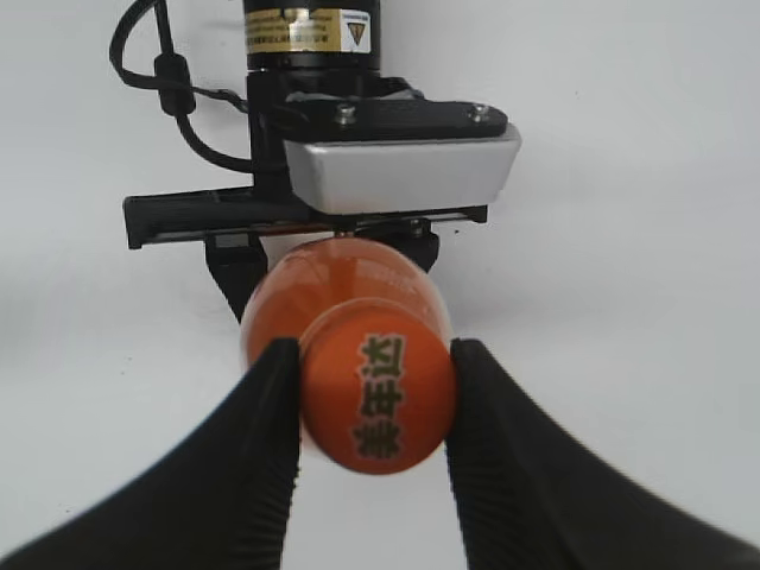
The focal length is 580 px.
Q1. What's the distance from my viewpoint to the cap at 378,401?
A. 10.4 cm
B. 2.5 cm
C. 5.2 cm
D. 21.1 cm
A1. A

